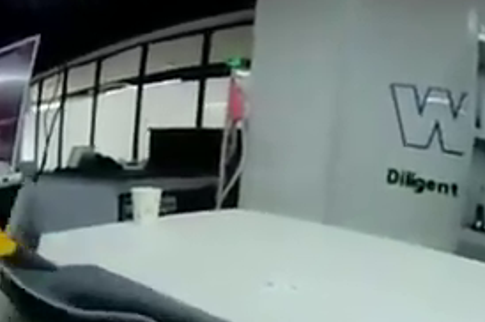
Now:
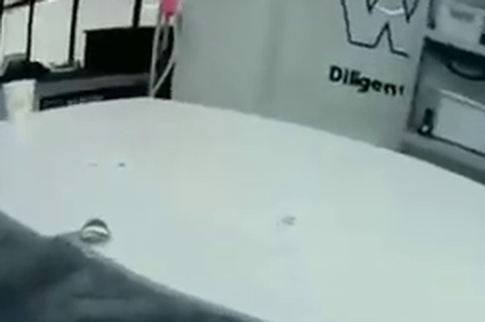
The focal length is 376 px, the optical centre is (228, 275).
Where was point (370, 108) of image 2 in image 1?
[428, 209]
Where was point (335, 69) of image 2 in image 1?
[392, 172]
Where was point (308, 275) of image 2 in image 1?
out of view
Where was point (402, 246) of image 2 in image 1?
out of view
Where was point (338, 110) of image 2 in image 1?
[398, 213]
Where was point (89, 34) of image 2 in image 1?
[153, 132]
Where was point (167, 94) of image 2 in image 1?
[235, 199]
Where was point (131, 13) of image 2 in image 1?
[195, 113]
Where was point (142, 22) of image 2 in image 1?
[205, 123]
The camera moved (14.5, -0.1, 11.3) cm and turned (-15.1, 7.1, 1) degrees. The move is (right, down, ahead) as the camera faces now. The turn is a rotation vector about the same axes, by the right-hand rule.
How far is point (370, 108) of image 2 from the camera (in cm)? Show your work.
Same point in image 1: (428, 209)
Lens distortion: too large to triangulate
Depth ≈ 215.2 cm
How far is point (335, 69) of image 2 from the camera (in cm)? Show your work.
Same point in image 1: (392, 172)
Lens distortion: too large to triangulate
Depth ≈ 214.0 cm
